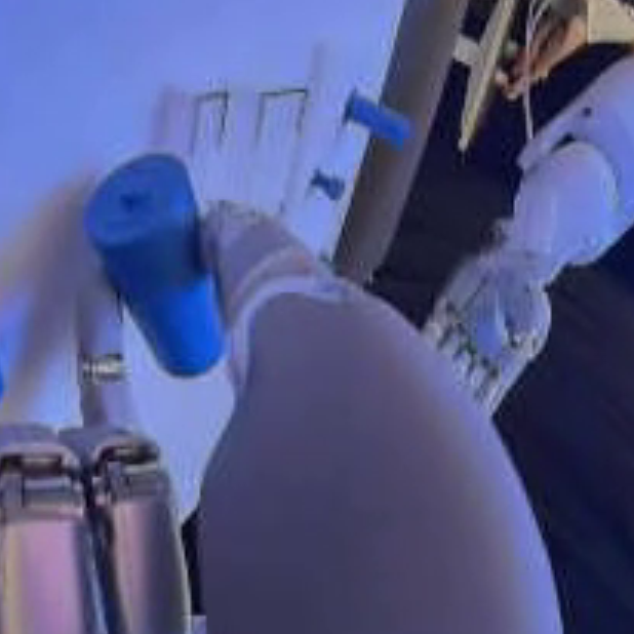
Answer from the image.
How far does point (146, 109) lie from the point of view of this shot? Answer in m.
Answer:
about 0.129 metres
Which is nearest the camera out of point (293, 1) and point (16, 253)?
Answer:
point (16, 253)
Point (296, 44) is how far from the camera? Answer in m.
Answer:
about 0.202 metres
